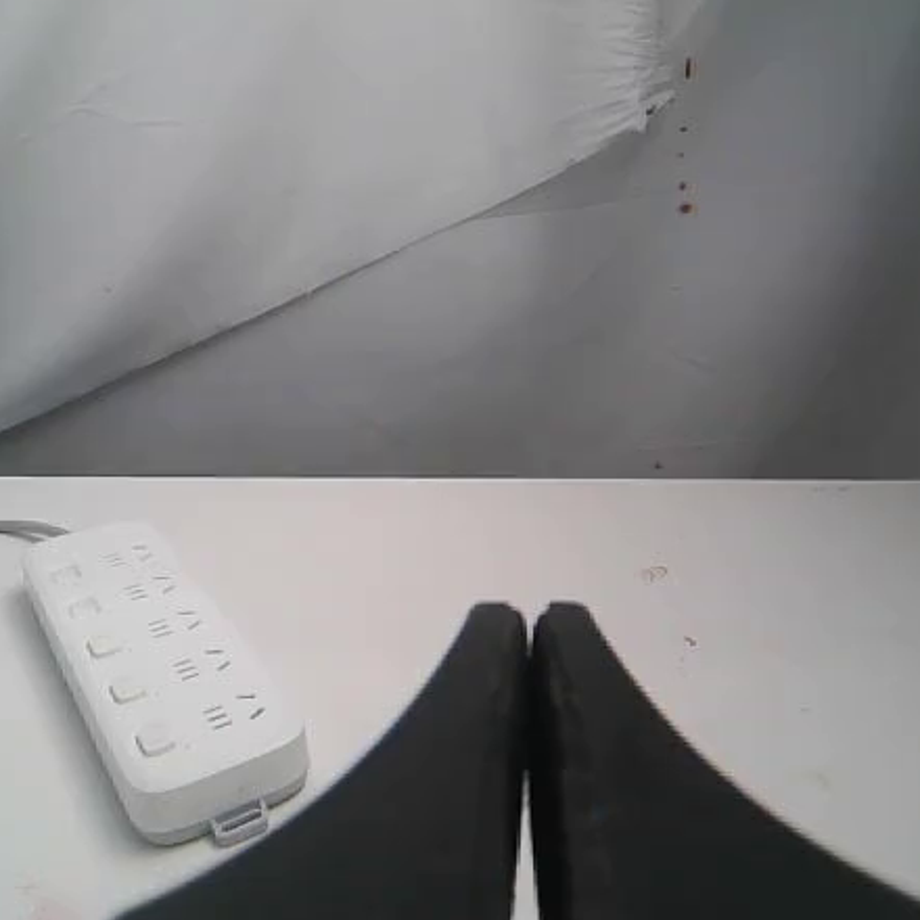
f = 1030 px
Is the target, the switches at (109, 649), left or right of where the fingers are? left
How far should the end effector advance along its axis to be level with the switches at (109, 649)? about 31.7 centimetres
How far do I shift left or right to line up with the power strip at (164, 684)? 15.2 centimetres left
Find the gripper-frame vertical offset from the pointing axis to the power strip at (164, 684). 18.3 centimetres down
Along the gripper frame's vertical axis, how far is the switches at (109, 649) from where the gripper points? 18.3 centimetres down
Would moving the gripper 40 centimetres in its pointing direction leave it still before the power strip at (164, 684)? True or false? false
